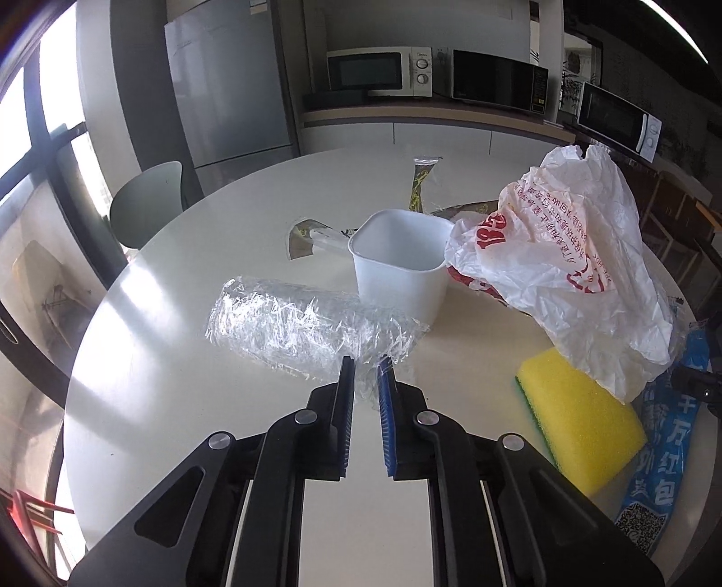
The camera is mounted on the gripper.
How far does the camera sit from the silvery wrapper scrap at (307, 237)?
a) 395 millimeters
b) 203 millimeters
b

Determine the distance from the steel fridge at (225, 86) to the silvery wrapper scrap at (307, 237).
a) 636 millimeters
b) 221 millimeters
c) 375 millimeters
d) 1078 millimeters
d

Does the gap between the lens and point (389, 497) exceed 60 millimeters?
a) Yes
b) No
a

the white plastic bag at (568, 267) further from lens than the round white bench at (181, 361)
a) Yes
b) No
b

